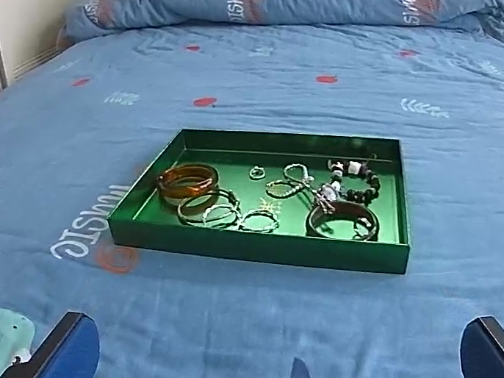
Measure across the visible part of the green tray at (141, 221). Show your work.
Physical span ≈ 31.2 cm
Edge pixels: (130, 189), (405, 207)
Span in pixels = √((405 - 130)² + (207 - 189)²) = 276 px
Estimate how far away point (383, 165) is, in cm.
57.9
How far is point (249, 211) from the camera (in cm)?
49.3
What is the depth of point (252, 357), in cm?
33.5
